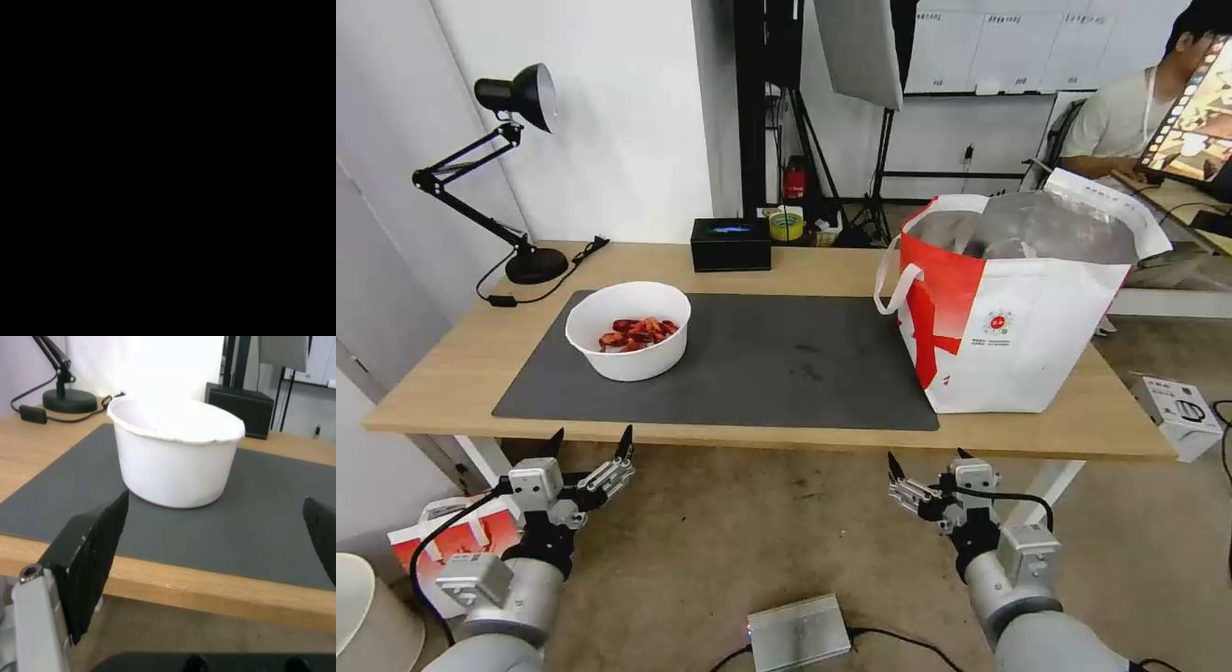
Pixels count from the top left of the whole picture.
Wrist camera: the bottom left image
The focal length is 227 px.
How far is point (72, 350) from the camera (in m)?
0.787
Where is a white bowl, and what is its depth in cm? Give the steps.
Location: (178, 457)
Endpoints: (114, 429), (229, 471)
Size in pixels = √((229 − 114)² + (471 − 429)²) = 122 px
True size ≈ 18.8 cm
Distance = focal length × true size / size in pixels = 227 × 18.8 / 122 = 35.0 cm
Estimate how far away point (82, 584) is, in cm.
8.4
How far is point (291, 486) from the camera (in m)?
0.489
